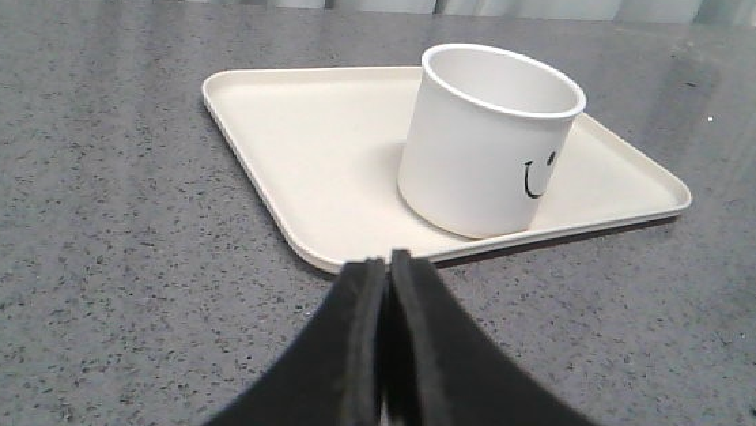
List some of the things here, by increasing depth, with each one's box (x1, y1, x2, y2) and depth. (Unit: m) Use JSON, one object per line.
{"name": "white cup", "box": [397, 44, 586, 238], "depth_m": 0.336}
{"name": "cream rectangular tray", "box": [203, 67, 691, 272], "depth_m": 0.433}

